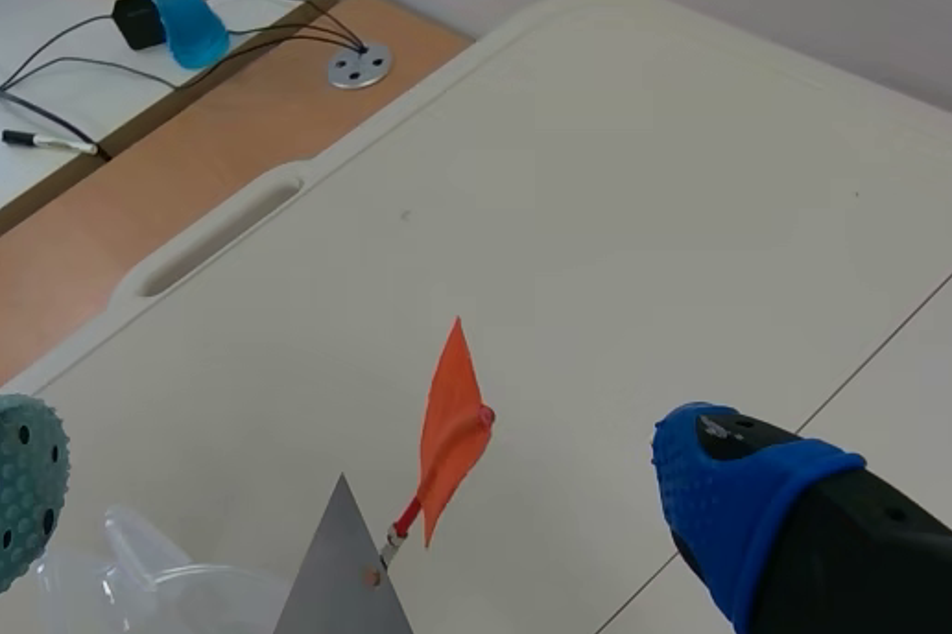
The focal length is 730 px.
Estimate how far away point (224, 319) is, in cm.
34.0
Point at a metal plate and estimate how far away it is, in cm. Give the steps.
Pixel: (353, 69)
Endpoints: (329, 74), (391, 58)
Size in pixels = sqrt((391 - 329)^2 + (74 - 58)^2) = 64 px
Physical size: about 7.2 cm
Distance from the camera = focal length * physical size / size in pixels = 730 * 7.2 / 64 = 82.1 cm
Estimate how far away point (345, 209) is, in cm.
36.2
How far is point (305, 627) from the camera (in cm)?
15.9
